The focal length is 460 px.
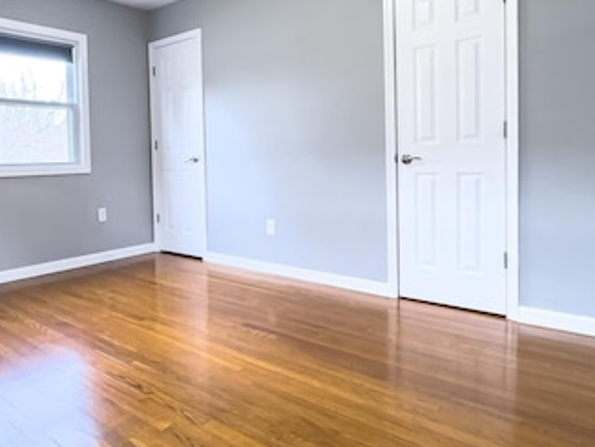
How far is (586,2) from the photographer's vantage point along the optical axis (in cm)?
261

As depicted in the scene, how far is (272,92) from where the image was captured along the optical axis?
3726 millimetres

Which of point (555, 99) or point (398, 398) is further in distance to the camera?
point (555, 99)

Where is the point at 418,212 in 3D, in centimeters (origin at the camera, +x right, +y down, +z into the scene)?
(74, -9, 324)

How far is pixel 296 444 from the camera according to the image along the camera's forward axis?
5.46ft

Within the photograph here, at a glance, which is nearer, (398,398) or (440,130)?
(398,398)

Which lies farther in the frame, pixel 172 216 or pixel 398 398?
pixel 172 216

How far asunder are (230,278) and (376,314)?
49.0 inches

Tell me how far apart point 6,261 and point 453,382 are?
10.6ft

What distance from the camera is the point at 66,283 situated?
3.43m

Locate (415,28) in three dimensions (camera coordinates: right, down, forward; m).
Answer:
(0.72, -1.27, 3.07)

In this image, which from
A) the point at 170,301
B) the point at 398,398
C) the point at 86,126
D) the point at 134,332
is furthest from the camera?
the point at 86,126

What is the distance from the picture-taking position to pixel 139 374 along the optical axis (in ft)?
6.74

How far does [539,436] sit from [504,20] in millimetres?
2137

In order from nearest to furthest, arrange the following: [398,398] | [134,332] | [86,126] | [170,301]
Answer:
1. [398,398]
2. [134,332]
3. [170,301]
4. [86,126]

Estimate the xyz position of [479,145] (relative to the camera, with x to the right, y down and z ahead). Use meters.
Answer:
(1.03, -0.49, 2.99)

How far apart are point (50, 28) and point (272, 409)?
11.6 feet

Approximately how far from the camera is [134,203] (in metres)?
4.47

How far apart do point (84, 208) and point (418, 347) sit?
303cm

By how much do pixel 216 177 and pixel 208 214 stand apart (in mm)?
359

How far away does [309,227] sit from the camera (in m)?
3.70

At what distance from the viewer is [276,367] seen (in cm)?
223

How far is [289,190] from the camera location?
3.76 metres
